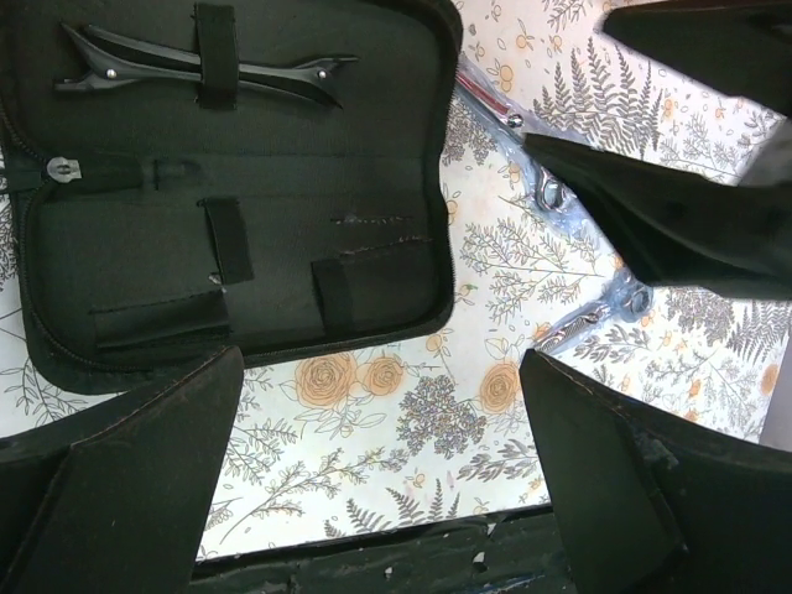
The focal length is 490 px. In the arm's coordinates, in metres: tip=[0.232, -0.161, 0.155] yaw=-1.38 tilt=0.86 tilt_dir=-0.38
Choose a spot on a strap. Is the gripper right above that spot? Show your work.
Strap: pixel (215, 27)
Going straight down, the gripper lands at: (264, 300)
Gap right in the image ≈ -0.019 m
Gap up in the image ≈ 0.124 m
Image right, in the arm's axes = (cos(yaw), sin(yaw)) = (cos(-1.38), sin(-1.38)) = (0.190, -0.982)
Image up, in the arm's axes = (-sin(yaw), cos(yaw)) = (0.982, 0.190)
Move = gap right × image right + gap up × image up = -0.019 × (0.190, -0.982) + 0.124 × (0.982, 0.190) = (0.118, 0.042) m
Goal = tip + move = (0.232, -0.161) + (0.118, 0.042) = (0.350, -0.119) m
Distance to move = √(0.118² + 0.042²) = 0.125 m
Lined up (within 0.02 m)? 0.125 ≥ 0.02, so no
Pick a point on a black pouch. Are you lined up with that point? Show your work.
Black pouch: pixel (202, 209)
Going straight down, the gripper lands at: (264, 300)
Gap right in the image ≈ -0.026 m
Gap up in the image ≈ 0.045 m
Image right, in the arm's axes = (cos(yaw), sin(yaw)) = (cos(-1.38), sin(-1.38)) = (0.190, -0.982)
Image up, in the arm's axes = (-sin(yaw), cos(yaw)) = (0.982, 0.190)
Move = gap right × image right + gap up × image up = -0.026 × (0.190, -0.982) + 0.045 × (0.982, 0.190) = (0.039, 0.034) m
Goal = tip + move = (0.232, -0.161) + (0.039, 0.034) = (0.271, -0.127) m
Distance to move = √(0.039² + 0.034²) = 0.052 m
Lined up (within 0.02 m)? 0.052 ≥ 0.02, so no
